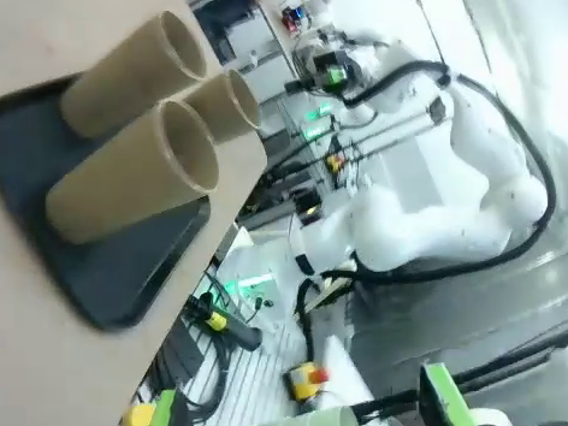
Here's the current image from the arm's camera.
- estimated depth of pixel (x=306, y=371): 1.006 meters
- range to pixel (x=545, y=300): 3.073 meters
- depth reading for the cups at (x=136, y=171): 0.311 meters
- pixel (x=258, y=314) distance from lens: 0.915 meters
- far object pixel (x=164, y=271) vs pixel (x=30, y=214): pixel (x=164, y=271)
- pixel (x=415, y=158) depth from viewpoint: 2.580 meters
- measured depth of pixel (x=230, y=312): 0.828 meters
